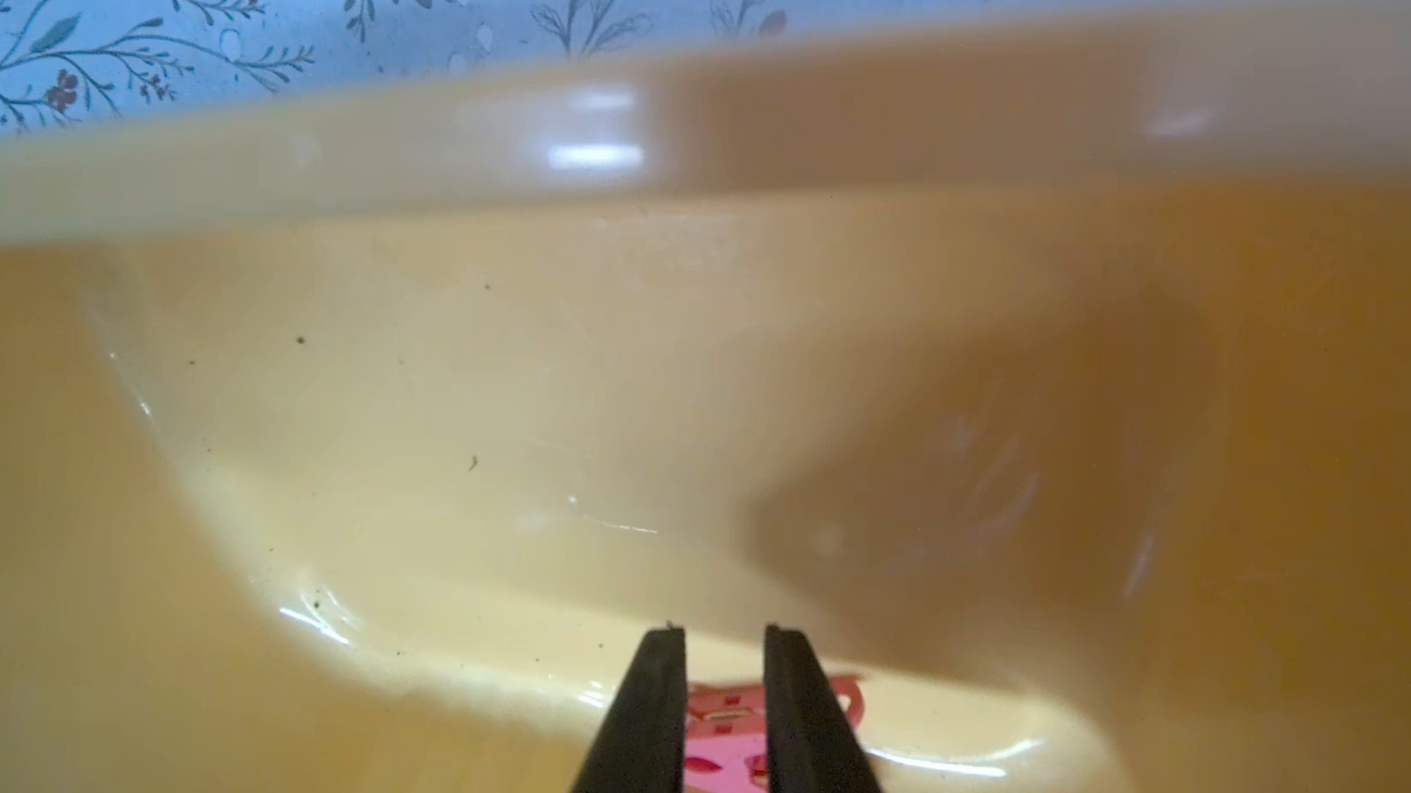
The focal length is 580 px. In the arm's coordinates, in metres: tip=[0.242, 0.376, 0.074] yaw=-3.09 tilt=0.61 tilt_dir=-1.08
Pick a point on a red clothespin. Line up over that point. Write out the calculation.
Red clothespin: pixel (732, 748)
Going straight down, the gripper lands at: (785, 571)
Gap right in the image ≈ -0.008 m
Gap up in the image ≈ -0.030 m
Image right, in the arm's axes = (cos(yaw), sin(yaw)) = (cos(-3.09), sin(-3.09)) = (-0.999, -0.052)
Image up, in the arm's axes = (-sin(yaw), cos(yaw)) = (0.052, -0.999)
Move = gap right · image right + gap up · image up = -0.008 · (-0.999, -0.052) + (-0.030) · (0.052, -0.999) = (0.006, 0.030) m
Goal = tip + move = (0.242, 0.376) + (0.006, 0.030) = (0.248, 0.406) m
Distance to move = √(0.006² + 0.030²) = 0.031 m
Already lined up (within 0.02 m)? 0.031 ≥ 0.02, so no
